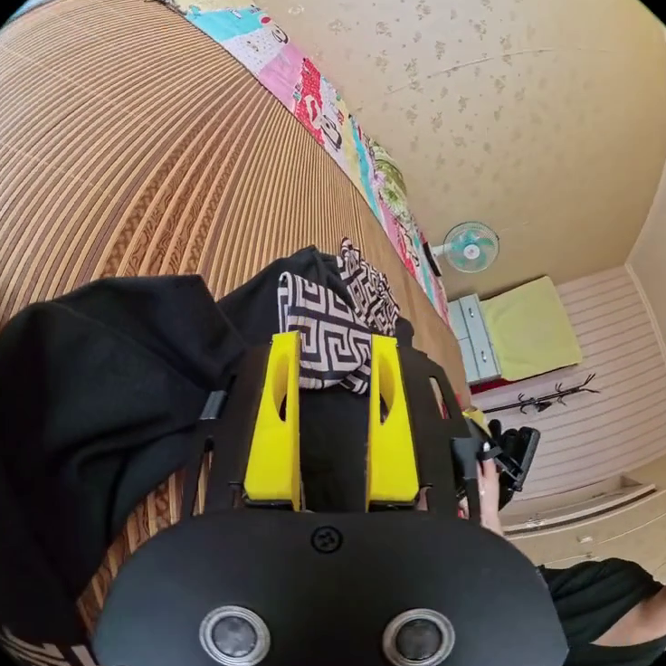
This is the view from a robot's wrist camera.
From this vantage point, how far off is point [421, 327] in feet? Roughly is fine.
3
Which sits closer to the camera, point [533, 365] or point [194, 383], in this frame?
point [194, 383]
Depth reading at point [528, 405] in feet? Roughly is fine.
7
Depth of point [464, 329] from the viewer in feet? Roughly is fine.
8
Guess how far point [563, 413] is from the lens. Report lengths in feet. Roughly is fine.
6
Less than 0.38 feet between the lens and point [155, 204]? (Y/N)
N
